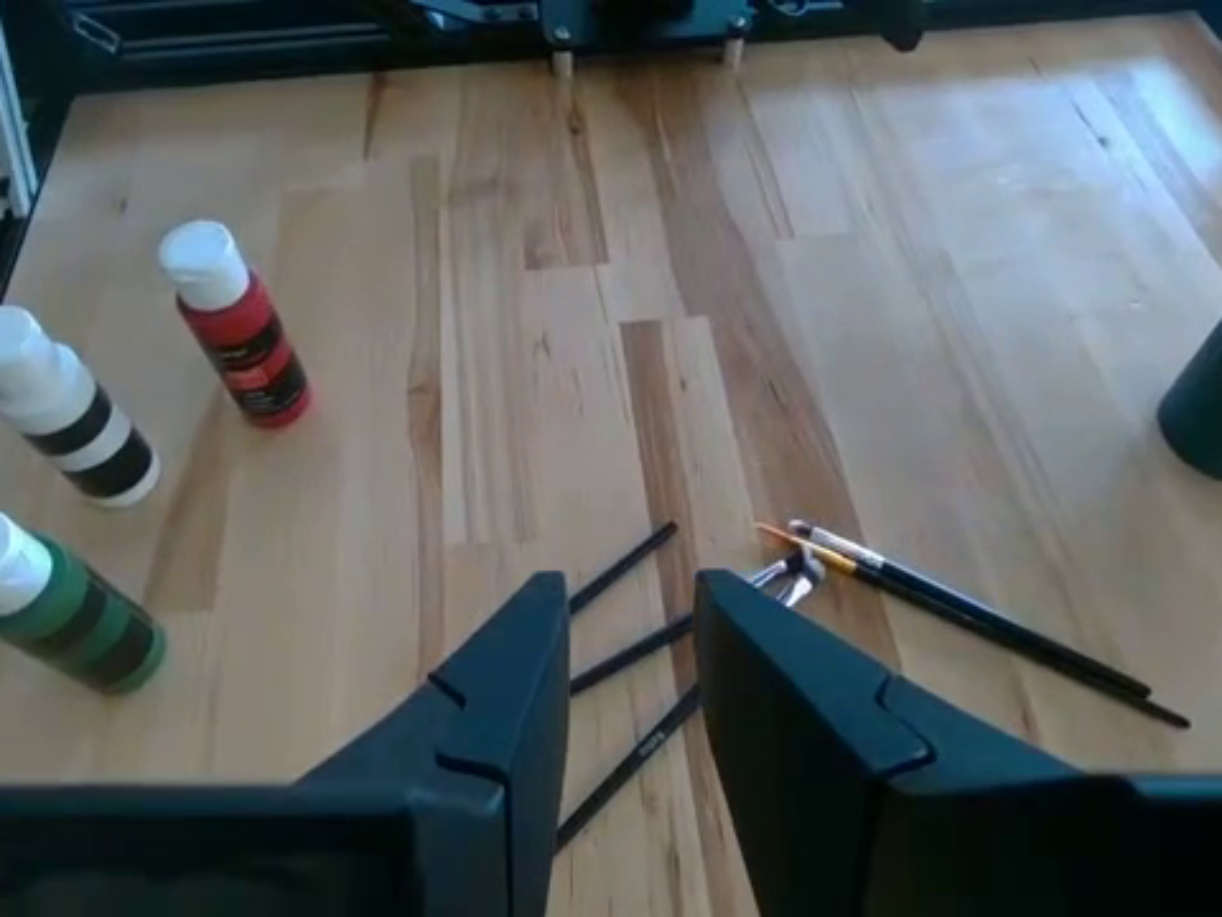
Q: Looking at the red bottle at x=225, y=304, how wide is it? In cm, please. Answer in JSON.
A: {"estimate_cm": 3.2}
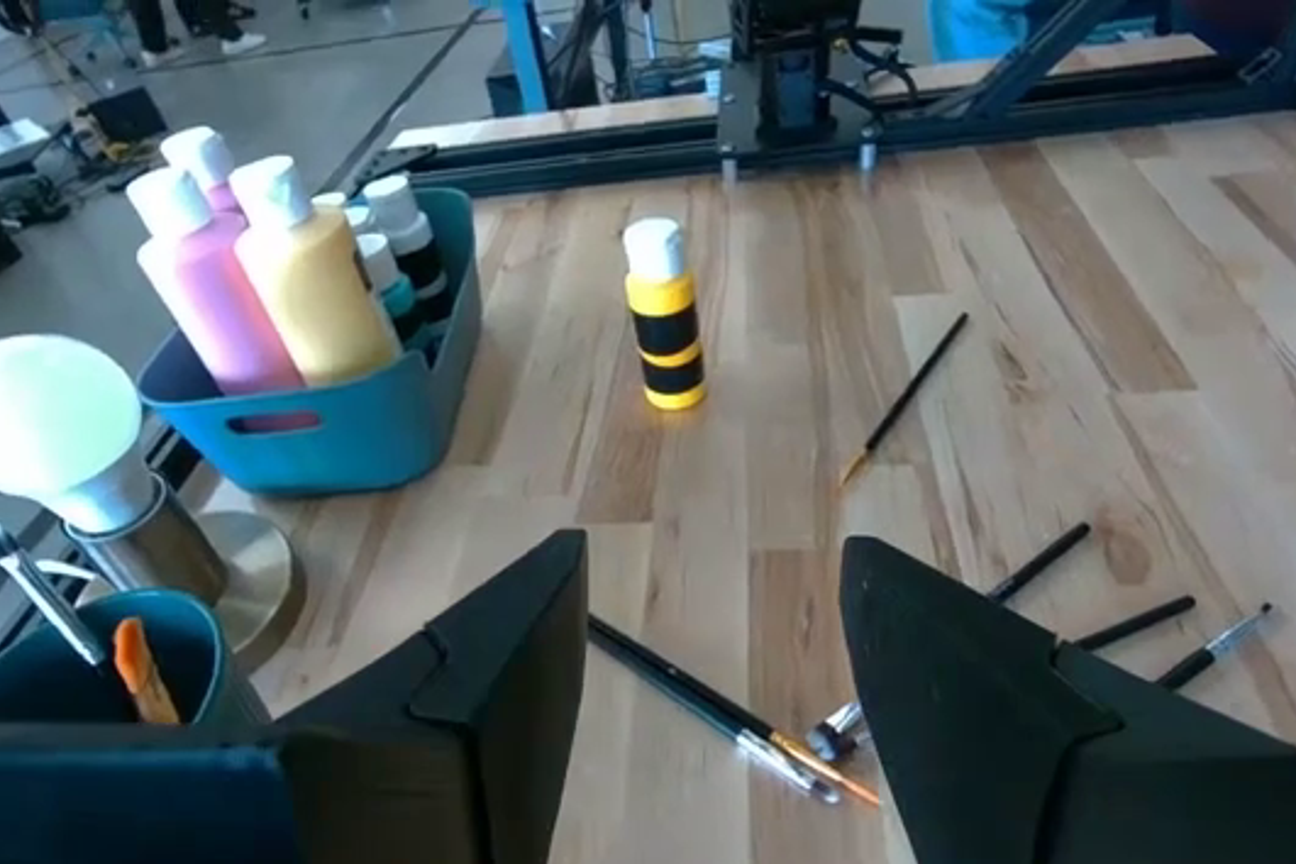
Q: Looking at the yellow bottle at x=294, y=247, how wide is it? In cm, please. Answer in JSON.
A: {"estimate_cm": 4.6}
